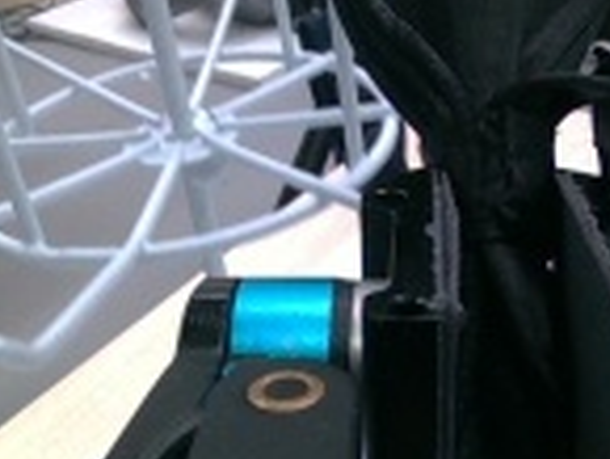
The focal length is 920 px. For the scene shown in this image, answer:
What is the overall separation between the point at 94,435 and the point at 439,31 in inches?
15.77

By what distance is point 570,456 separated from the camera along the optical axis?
82 mm

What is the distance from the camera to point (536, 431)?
0.273 ft

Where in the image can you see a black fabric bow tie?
[469, 18]

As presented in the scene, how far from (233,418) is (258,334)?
19 mm

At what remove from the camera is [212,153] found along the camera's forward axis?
0.215 meters

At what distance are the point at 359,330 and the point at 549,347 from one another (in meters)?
0.018

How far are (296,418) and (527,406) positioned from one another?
27 mm

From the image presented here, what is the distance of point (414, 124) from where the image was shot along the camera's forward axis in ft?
0.299

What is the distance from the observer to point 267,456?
0.206 ft

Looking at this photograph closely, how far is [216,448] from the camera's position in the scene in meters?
0.064

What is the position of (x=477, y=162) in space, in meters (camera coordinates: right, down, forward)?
(0.017, -0.007, 0.087)

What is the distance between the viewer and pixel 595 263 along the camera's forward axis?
0.080 meters

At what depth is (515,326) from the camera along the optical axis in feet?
0.277

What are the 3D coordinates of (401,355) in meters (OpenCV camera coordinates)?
(0.008, 0.011, 0.078)
